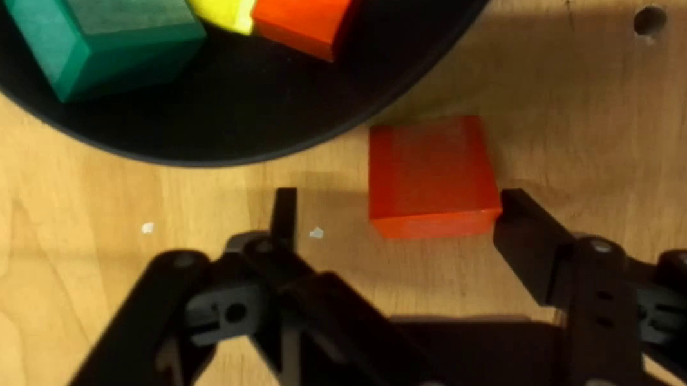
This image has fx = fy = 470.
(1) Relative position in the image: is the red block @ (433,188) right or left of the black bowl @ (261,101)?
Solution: Right
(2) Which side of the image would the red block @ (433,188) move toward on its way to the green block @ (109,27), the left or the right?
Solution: Left
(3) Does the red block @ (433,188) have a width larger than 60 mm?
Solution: No
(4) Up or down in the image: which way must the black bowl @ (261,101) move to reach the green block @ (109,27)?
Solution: Up
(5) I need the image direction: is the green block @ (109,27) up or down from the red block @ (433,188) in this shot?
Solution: Up
